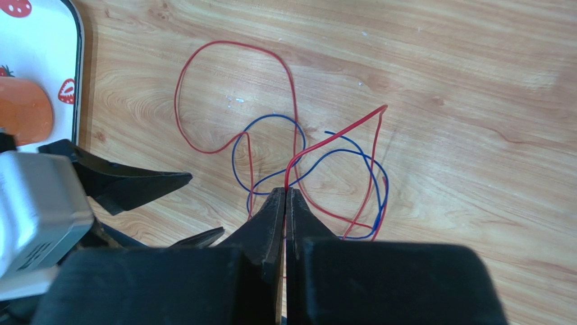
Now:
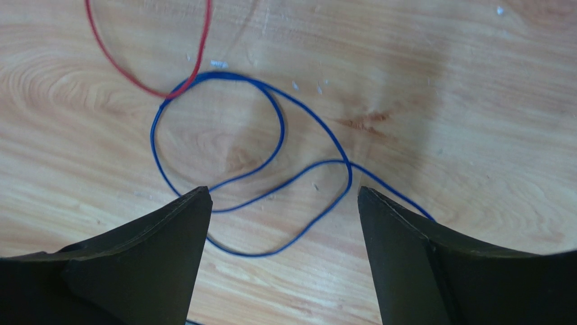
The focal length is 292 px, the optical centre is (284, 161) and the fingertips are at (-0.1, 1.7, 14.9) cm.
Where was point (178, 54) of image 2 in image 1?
[221, 94]
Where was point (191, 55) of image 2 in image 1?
[228, 95]
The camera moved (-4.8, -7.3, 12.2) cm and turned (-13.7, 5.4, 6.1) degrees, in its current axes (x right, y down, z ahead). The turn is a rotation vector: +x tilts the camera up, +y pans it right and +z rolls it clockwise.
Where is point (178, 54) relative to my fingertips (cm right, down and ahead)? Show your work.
Same point in image 1: (221, 94)
Lens distortion: small, but the parallax is too slight for a reliable depth
Estimated depth ≈ 13.9 cm
Right of the camera = (x − centre x) × depth ÷ focal length = (178 − 284) × 13.9 ÷ 292 = -5.0 cm
Down from the camera = (y − centre y) × depth ÷ focal length = (54 − 161) × 13.9 ÷ 292 = -5.1 cm
Offset = (right, down, depth) − fingertips = (-5.0, -5.1, 13.9) − (-0.1, 1.7, 14.9) = (-4.9, -6.8, -1.0) cm
Between the fingers? no
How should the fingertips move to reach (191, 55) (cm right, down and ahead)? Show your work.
Same point in image 1: (228, 95)
Lens distortion: small
Without the rotation = (228, 95) rotated by (13.7, -5.4, -6.1) degrees = (181, 22)
Shift in y = 22 − 55 = -33 px
Pixels from centre = 22 − 161 = -139 px
Depth = (focal length × move down − pixels from centre × move ahead) ÷ shift = (292 × (-7.3) − (-139) × 12.2) ÷ (-33) = (-2131.6 − (-1695.8)) ÷ (-33) = -435.8 ÷ (-33) = 13.2 cm
Right of the camera = (x − centre x) × depth ÷ focal length = (191 − 284) × 13.2 ÷ 292 = -4.2 cm
Down from the camera = (y − centre y) × depth ÷ focal length = (55 − 161) × 13.2 ÷ 292 = -4.8 cm
Offset = (right, down, depth) − fingertips = (-4.2, -4.8, 13.2) − (-0.1, 1.7, 14.9) = (-4.1, -6.5, -1.7) cm
Between the fingers? no
